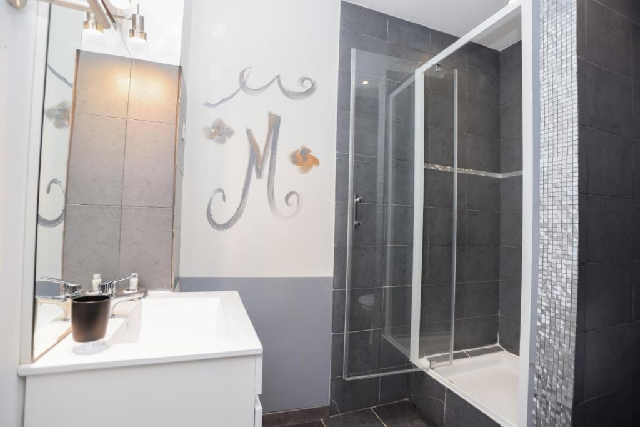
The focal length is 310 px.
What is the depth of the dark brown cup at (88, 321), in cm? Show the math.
Edges: (91, 295), (91, 342)
Actual size ≈ 11.8 cm
Size in the image = 342 − 295 = 47 px
Depth = focal length × actual size ÷ size in the image = 310 × 11.8 ÷ 47 = 77.8 cm
